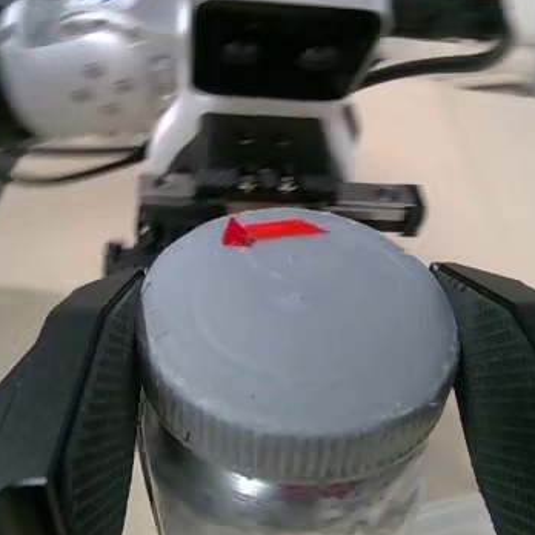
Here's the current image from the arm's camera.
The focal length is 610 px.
**For this image, determine the depth of the grey lid.
[1] 18 centimetres
[2] 8 centimetres
[3] 39 centimetres**
2

**How far should the jaws open to grab the grey lid?
[1] 1 centimetre
[2] 2 centimetres
[3] 4 centimetres**
3

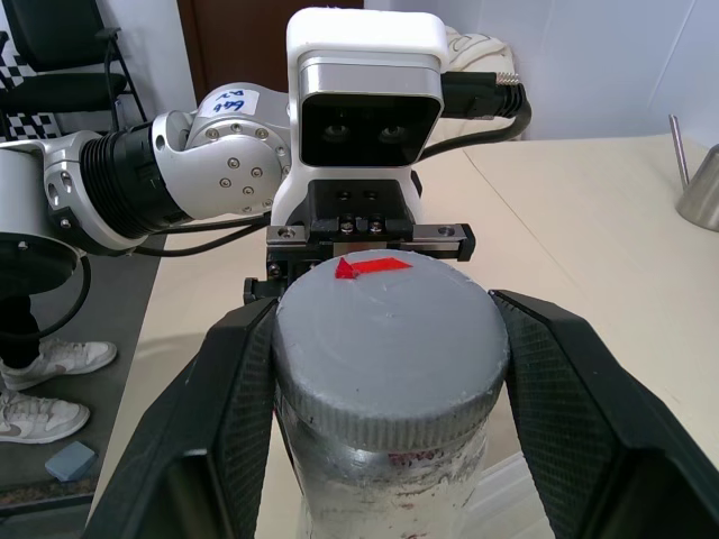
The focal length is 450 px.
**For this image, determine the depth of the grey lid.
[1] 17 centimetres
[2] 8 centimetres**
2

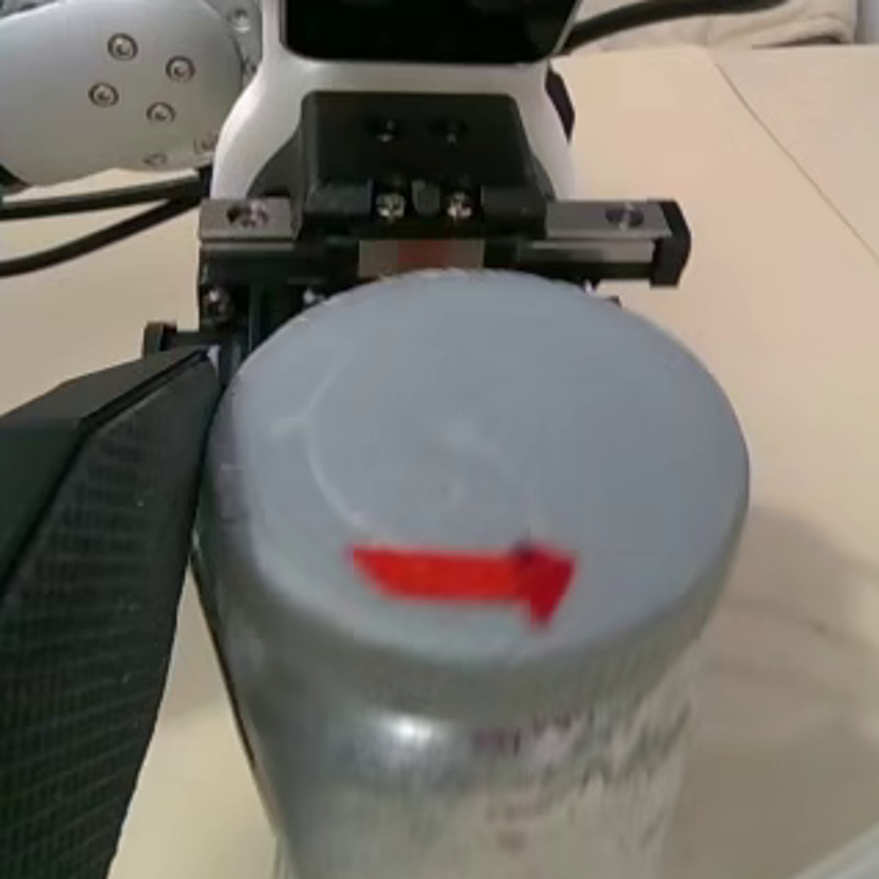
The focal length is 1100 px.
**For this image, determine the depth of the grey lid located at (440, 410).
[1] 17 centimetres
[2] 10 centimetres**
2

